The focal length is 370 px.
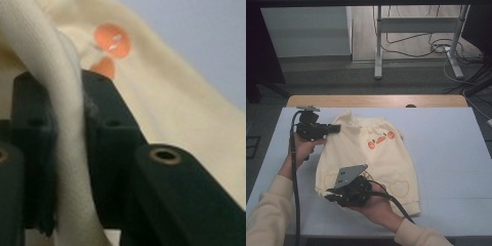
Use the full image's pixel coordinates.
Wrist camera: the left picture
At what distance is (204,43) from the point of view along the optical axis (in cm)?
40.2

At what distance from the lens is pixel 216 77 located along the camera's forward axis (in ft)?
1.242

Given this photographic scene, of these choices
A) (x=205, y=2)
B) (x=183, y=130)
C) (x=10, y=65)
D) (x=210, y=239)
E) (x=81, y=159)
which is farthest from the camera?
(x=205, y=2)

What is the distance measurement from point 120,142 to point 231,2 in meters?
0.440

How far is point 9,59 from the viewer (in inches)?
4.94

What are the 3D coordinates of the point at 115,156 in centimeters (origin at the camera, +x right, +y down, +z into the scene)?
(-0.2, 0.8, 9.0)

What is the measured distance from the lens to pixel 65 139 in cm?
9.5

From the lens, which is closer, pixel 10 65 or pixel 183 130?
pixel 10 65

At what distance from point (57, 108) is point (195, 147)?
0.211 meters

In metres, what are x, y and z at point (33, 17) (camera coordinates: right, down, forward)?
(-0.025, -0.029, 0.101)

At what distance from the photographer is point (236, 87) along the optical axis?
1.272ft

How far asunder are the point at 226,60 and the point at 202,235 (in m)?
0.363

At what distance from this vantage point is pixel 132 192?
0.086 m

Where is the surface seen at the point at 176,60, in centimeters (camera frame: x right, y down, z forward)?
(4.1, -5.1, 32.3)

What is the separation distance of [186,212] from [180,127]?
9.12 inches

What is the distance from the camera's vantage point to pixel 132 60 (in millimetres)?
301

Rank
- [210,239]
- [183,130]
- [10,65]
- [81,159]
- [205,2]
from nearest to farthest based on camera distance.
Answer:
1. [210,239]
2. [81,159]
3. [10,65]
4. [183,130]
5. [205,2]

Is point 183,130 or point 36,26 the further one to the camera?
point 183,130

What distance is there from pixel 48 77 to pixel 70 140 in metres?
0.019

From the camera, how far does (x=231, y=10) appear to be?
47.2 centimetres

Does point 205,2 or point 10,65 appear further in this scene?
point 205,2

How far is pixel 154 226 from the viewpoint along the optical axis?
2.88 inches

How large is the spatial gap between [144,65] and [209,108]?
0.217 ft
